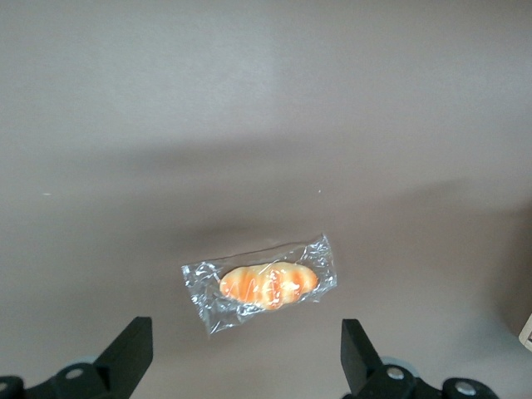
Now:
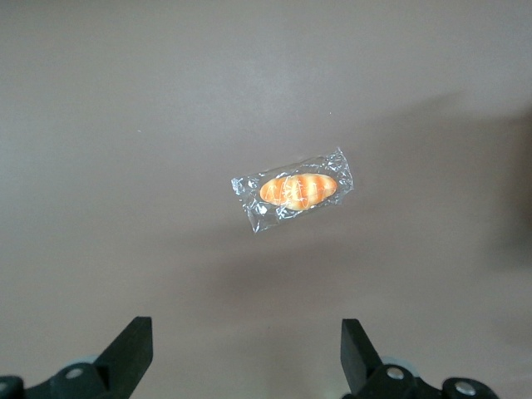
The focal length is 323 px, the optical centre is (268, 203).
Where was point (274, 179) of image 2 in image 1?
[240, 269]
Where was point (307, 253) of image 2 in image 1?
[271, 351]
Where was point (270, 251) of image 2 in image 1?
[226, 349]
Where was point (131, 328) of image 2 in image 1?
on the gripper
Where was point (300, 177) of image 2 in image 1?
[274, 273]
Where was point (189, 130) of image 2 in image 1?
[127, 200]
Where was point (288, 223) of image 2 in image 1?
[251, 319]
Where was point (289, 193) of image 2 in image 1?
[259, 292]
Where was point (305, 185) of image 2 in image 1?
[280, 283]
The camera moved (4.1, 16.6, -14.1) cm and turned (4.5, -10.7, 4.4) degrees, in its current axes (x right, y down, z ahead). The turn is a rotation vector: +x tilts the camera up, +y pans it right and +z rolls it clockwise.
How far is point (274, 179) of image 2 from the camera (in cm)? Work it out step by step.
Same point in image 1: (240, 269)
Lens distortion: small
Corrected for the turn = (240, 269) rotated by (-4.5, 10.7, -4.4) degrees = (307, 296)
Disparity in y = 296 − 179 = 117 px
Pixels from centre = 296 − 203 = 93 px
Depth = (focal length × move down − pixels from centre × move ahead) ÷ disparity = (323 × 16.6 − 93 × (-14.1)) ÷ 117 = (5361.8 − (-1311.3)) ÷ 117 = 6673.1 ÷ 117 = 57.0 cm
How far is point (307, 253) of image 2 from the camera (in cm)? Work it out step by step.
Same point in image 1: (271, 351)
Lens distortion: small
Corrected for the turn = (271, 351) rotated by (-4.5, 10.7, -4.4) degrees = (347, 384)
Disparity in y = 384 − 253 = 131 px
Pixels from centre = 384 − 203 = 181 px
Depth = (focal length × move down − pixels from centre × move ahead) ÷ disparity = (323 × 16.6 − 181 × (-14.1)) ÷ 131 = (5361.8 − (-2552.1)) ÷ 131 = 7913.9 ÷ 131 = 60.4 cm
